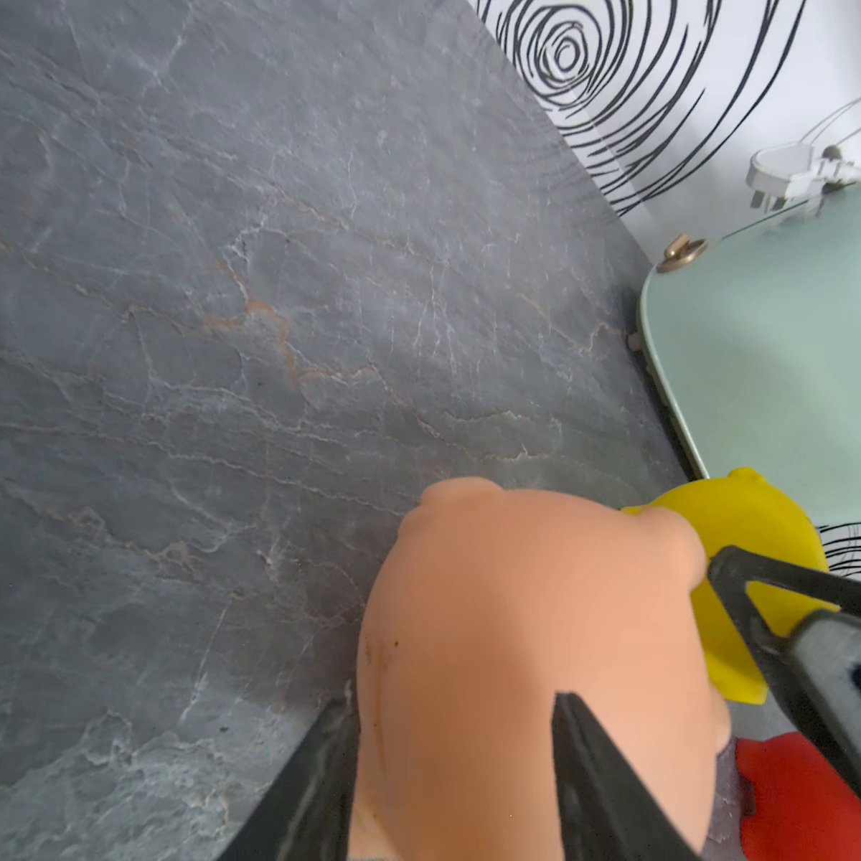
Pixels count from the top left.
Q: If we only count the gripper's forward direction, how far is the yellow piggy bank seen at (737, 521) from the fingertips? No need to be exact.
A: 15 centimeters
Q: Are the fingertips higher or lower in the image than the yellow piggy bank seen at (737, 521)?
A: lower
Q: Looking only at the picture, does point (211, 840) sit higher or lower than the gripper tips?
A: lower
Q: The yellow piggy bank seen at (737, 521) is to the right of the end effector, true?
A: yes
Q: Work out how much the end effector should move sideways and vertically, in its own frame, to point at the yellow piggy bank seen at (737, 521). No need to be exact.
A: right: 16 centimeters / down: 7 centimeters
